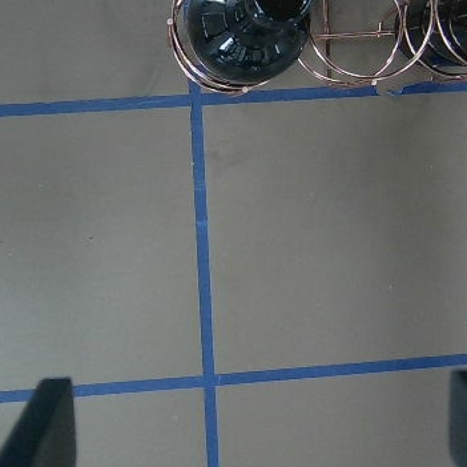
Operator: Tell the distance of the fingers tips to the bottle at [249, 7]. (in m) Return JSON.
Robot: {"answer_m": 0.163}
